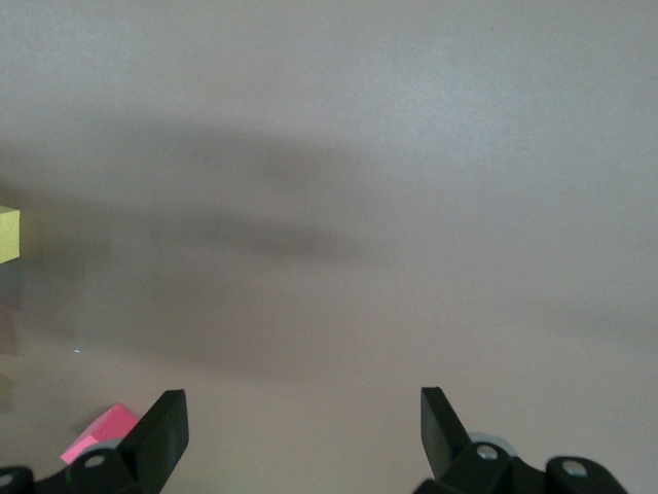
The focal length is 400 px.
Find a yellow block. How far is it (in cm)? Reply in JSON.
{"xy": [10, 216], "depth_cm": 45.1}
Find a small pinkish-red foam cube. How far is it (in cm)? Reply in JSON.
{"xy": [117, 421], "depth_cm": 51.5}
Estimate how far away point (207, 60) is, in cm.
39.8
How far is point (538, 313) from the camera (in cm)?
44.9
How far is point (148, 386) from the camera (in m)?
0.518
